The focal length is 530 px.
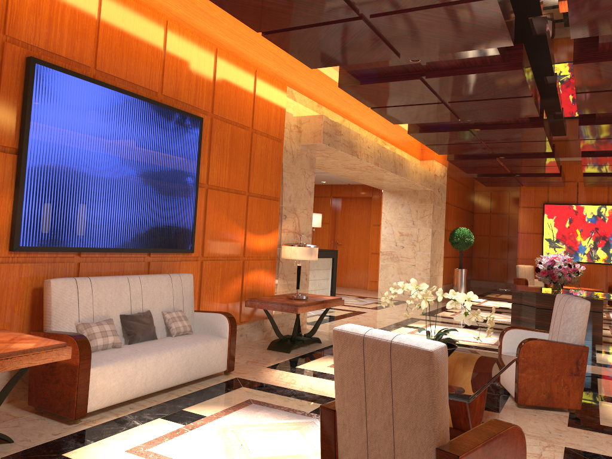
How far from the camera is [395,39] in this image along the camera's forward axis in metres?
5.03

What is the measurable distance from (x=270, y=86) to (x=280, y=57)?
53 cm

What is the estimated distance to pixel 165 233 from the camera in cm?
523

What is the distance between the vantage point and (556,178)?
1367 centimetres

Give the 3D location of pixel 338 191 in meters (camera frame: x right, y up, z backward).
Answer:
(0.97, 0.50, -15.70)

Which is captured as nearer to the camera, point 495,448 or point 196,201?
point 495,448

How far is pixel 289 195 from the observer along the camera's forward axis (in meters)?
7.55

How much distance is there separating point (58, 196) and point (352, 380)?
296 cm

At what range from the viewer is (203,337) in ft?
16.0

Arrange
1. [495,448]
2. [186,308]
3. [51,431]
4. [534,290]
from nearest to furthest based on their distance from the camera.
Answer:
1. [495,448]
2. [51,431]
3. [186,308]
4. [534,290]

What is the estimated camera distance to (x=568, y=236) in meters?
15.7

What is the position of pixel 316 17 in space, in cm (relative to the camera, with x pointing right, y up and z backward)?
(9, 167, -463)

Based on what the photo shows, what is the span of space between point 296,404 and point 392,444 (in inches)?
88.5

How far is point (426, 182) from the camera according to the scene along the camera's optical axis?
1248cm

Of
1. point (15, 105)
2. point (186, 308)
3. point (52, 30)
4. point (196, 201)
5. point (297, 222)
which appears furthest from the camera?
point (297, 222)

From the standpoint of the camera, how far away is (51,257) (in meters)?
4.21

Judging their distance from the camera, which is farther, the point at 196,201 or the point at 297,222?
the point at 297,222

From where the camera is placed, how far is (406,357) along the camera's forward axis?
6.89ft

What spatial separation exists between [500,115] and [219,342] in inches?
204

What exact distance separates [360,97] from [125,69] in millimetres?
3278

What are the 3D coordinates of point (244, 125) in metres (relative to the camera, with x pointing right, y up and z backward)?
(-0.75, 1.01, -6.46)

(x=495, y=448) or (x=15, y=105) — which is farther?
(x=15, y=105)

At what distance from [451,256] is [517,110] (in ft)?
31.6
